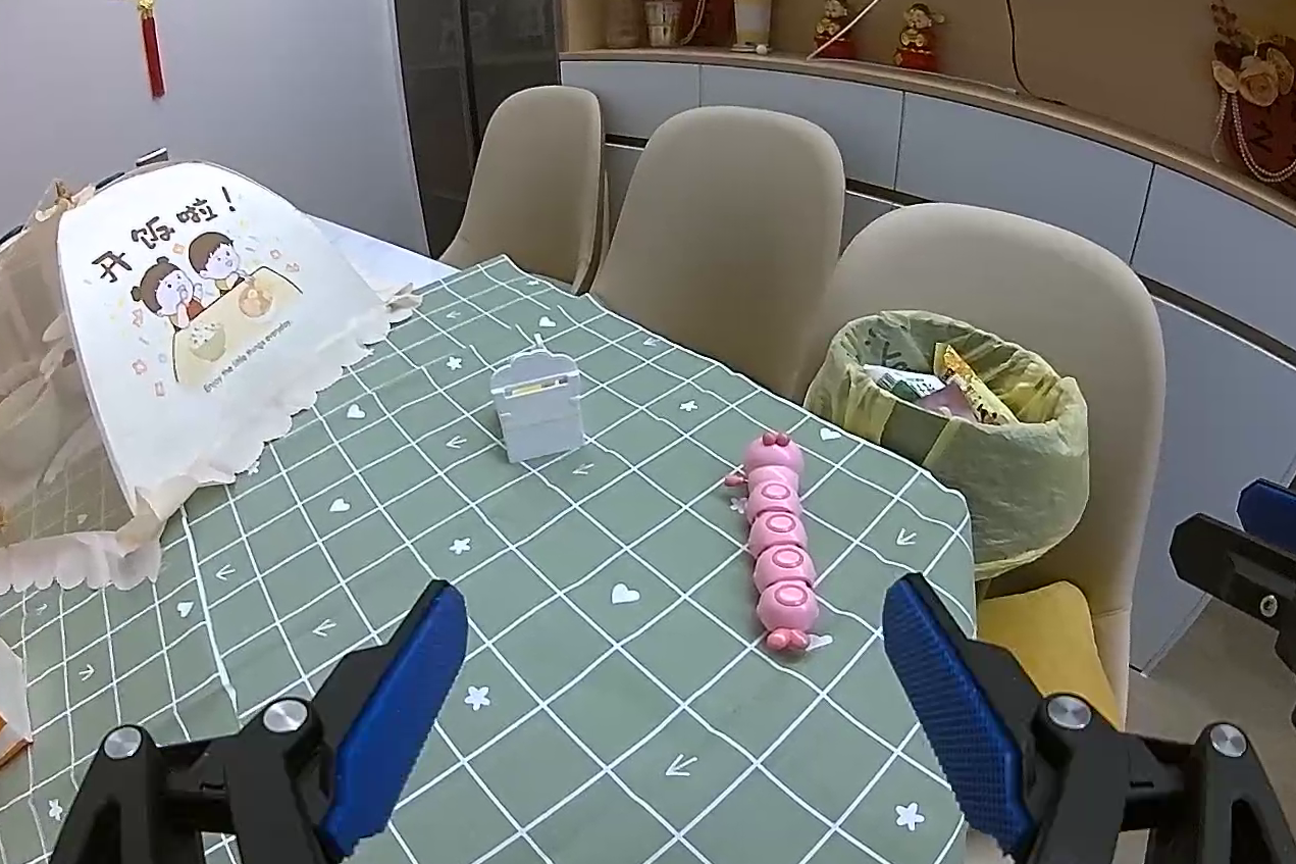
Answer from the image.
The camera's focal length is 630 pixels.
Question: Could you tell me the width of the small grey box?
Answer: 59 millimeters.

Question: Report the point-to-point distance between the lined trash bin at (x=974, y=442) and the beige chair at (x=1014, y=289).
Answer: 246 millimeters.

Question: What's the camera's distance to the pink caterpillar toy?
Answer: 341 millimeters.

Question: The tabletop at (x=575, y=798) from the small grey box at (x=538, y=417), distance?
Answer: 247 millimeters.

Question: Find the distance between the small grey box and the camera.
Answer: 414 millimeters.

